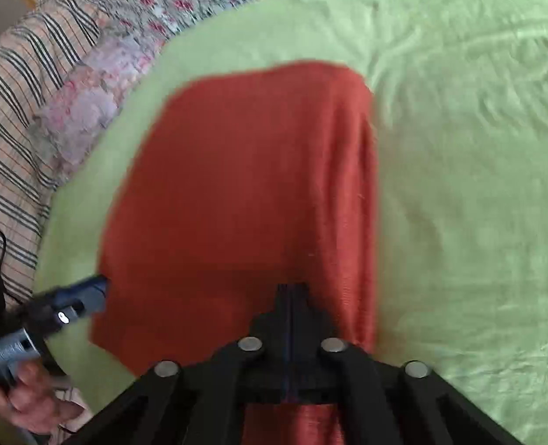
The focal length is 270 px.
Compared with the spot at column 95, row 282, is the spot at column 266, row 384 closer to the camera?

yes

what is distance of the spot at column 194, row 307 to the camera
Report lengths in meters.

0.150

Looking at this photo, what's the depth of the spot at column 443, row 37 (meters)?

0.189

Estimate the distance that separates the spot at column 197, row 324 and the spot at column 353, row 243. Report lengths in meters.

0.099

What's the camera's distance to the spot at column 197, row 324 (meters)?

0.146

Any idea how far the spot at column 266, row 384 is from the spot at column 443, row 37 (meters)?

0.321

Compute the depth of the spot at column 138, row 83 in camera coordinates. Report lengths in meters.

0.571

